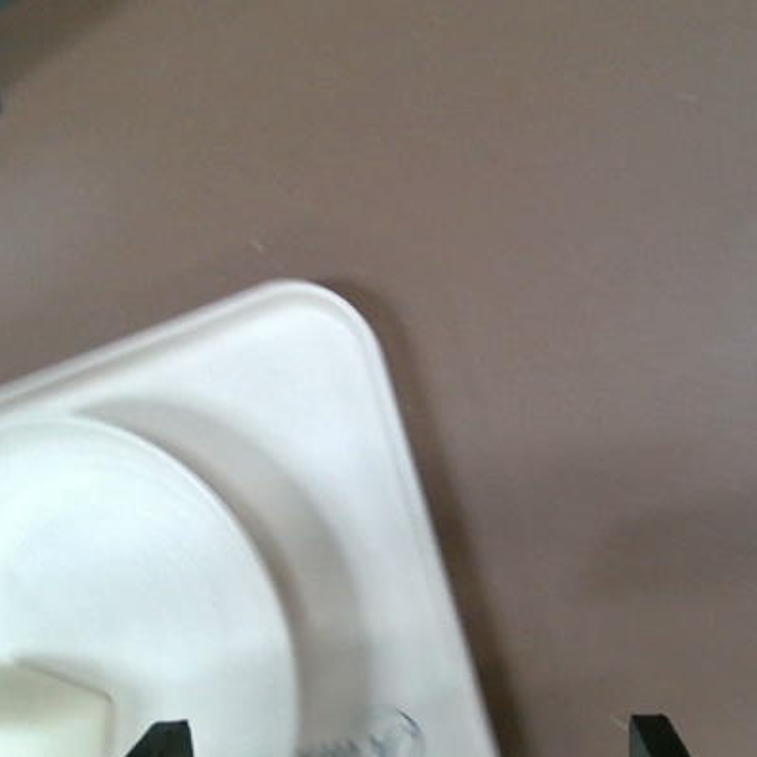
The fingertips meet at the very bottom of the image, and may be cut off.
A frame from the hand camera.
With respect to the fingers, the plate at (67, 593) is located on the left.
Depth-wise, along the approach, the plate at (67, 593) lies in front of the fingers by 0.133 meters.
